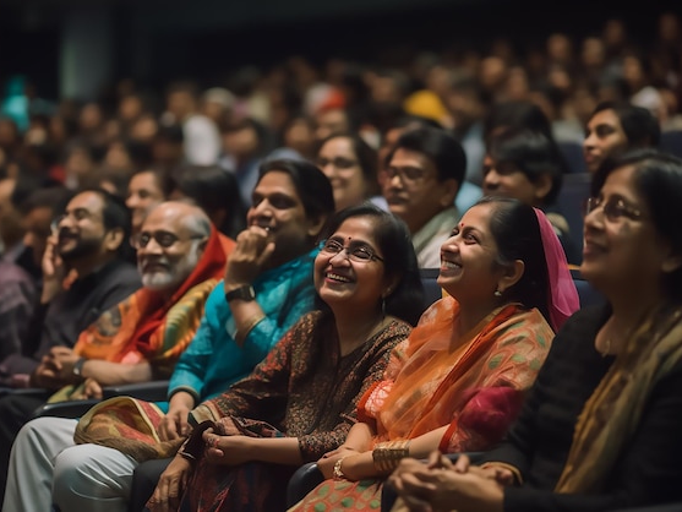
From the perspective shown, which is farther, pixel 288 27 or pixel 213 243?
pixel 288 27

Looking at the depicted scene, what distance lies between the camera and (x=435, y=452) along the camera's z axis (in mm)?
2166

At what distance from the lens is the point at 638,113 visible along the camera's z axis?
404 centimetres

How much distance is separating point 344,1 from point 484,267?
9295 mm

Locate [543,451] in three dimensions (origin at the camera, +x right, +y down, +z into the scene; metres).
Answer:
(0.36, 0.35, 2.21)

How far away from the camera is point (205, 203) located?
4.34m

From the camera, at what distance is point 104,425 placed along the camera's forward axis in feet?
9.98

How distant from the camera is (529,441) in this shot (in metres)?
2.25

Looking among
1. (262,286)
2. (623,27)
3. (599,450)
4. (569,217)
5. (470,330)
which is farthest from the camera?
(623,27)

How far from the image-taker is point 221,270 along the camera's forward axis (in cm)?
368

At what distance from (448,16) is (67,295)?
7.89 metres

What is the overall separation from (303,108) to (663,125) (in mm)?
3179

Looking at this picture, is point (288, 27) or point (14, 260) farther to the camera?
point (288, 27)

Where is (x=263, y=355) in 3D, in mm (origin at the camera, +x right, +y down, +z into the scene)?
(-202, 261, 3193)

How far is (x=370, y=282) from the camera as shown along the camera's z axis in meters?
2.82

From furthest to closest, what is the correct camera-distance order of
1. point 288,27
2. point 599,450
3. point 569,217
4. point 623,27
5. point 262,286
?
1. point 288,27
2. point 623,27
3. point 569,217
4. point 262,286
5. point 599,450

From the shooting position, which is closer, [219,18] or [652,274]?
[652,274]

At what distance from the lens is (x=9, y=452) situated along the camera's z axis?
3.49m

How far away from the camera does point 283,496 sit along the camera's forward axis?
2.71 meters

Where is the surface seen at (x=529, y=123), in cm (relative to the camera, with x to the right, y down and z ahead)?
(67, -47, 432)

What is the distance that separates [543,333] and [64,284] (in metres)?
2.05

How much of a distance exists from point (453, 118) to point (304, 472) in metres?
4.07

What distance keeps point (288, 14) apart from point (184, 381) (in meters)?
9.10
